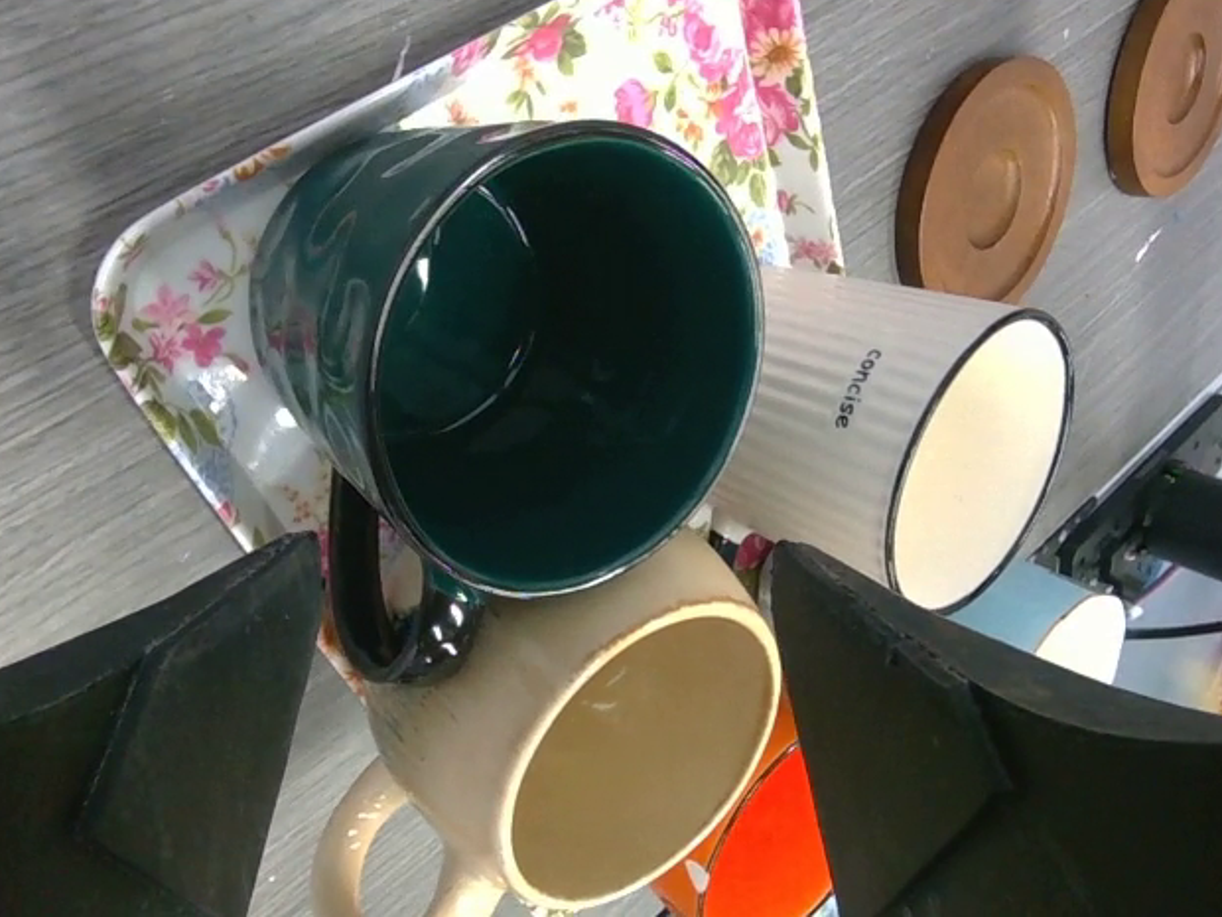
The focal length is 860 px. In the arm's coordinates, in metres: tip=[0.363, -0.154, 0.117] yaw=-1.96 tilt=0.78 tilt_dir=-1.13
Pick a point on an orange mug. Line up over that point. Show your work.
Orange mug: pixel (757, 872)
Spot straight below the gripper: (337, 414)
Offset right in the image ~ 0.088 m
Offset up in the image ~ -0.138 m
Image right, in the arm's axes = (cos(yaw), sin(yaw)) = (cos(-1.96), sin(-1.96)) = (-0.379, -0.925)
Image up, in the arm's axes = (-sin(yaw), cos(yaw)) = (0.925, -0.379)
Move = offset right * image right + offset up * image up = 0.088 * (-0.379, -0.925) + (-0.138) * (0.925, -0.379) = (-0.161, -0.029) m
New position = tip + move = (0.363, -0.154) + (-0.161, -0.029) = (0.202, -0.183) m
Length of the move = sqrt((-0.161)**2 + (-0.029)**2) = 0.164 m
Lined up before the move (within 0.02 m)? 0.164 >= 0.02, so no
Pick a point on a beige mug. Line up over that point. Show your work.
Beige mug: pixel (572, 754)
Spot straight below the gripper: (337, 414)
Offset right in the image ~ 0.043 m
Offset up in the image ~ -0.097 m
Image right, in the arm's axes = (cos(yaw), sin(yaw)) = (cos(-1.96), sin(-1.96)) = (-0.379, -0.925)
Image up, in the arm's axes = (-sin(yaw), cos(yaw)) = (0.925, -0.379)
Move = offset right * image right + offset up * image up = 0.043 * (-0.379, -0.925) + (-0.097) * (0.925, -0.379) = (-0.106, -0.003) m
New position = tip + move = (0.363, -0.154) + (-0.106, -0.003) = (0.257, -0.157) m
Length of the move = sqrt((-0.106)**2 + (-0.003)**2) = 0.106 m
Lined up before the move (within 0.02 m)? 0.106 >= 0.02, so no
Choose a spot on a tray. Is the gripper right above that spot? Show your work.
Tray: pixel (665, 50)
Spot straight below the gripper: (337, 414)
Offset right in the image ~ 0.103 m
Offset up in the image ~ 0.095 m
Image right, in the arm's axes = (cos(yaw), sin(yaw)) = (cos(-1.96), sin(-1.96)) = (-0.379, -0.925)
Image up, in the arm's axes = (-sin(yaw), cos(yaw)) = (0.925, -0.379)
Move = offset right * image right + offset up * image up = 0.103 * (-0.379, -0.925) + 0.095 * (0.925, -0.379) = (0.049, -0.131) m
New position = tip + move = (0.363, -0.154) + (0.049, -0.131) = (0.412, -0.285) m
Length of the move = sqrt(0.049**2 + (-0.131)**2) = 0.140 m
Lined up (within 0.02 m)? 0.140 >= 0.02, so no
